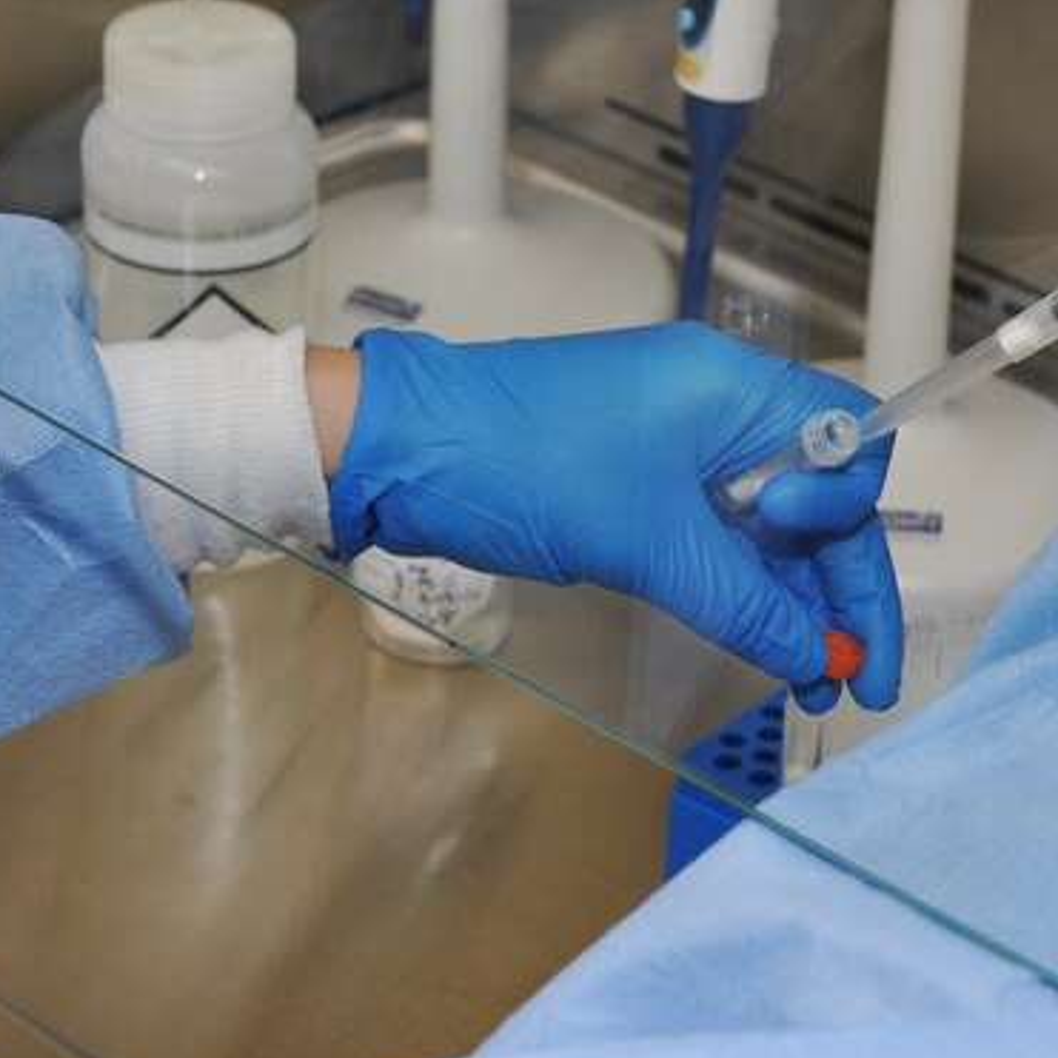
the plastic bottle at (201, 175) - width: 0.06m
